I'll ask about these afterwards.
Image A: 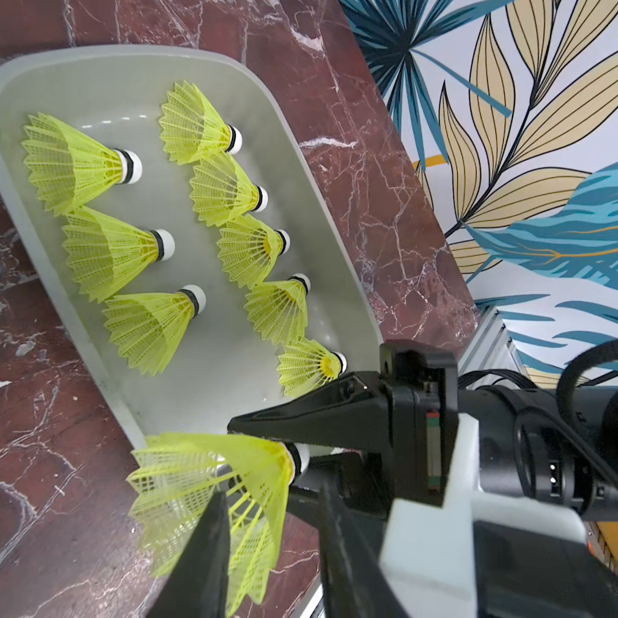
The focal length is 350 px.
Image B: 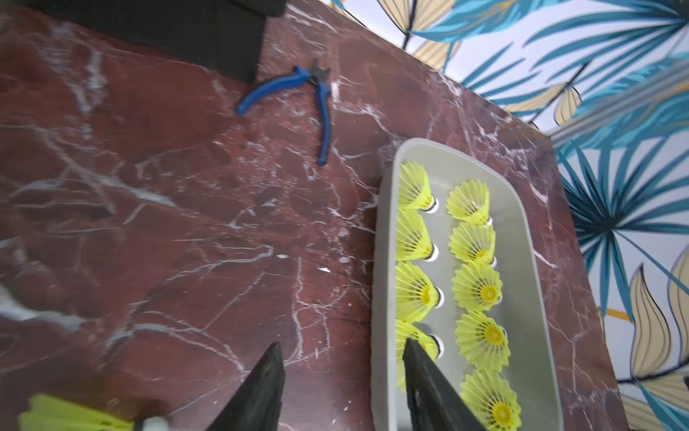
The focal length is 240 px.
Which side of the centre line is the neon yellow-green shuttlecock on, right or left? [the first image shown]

Left.

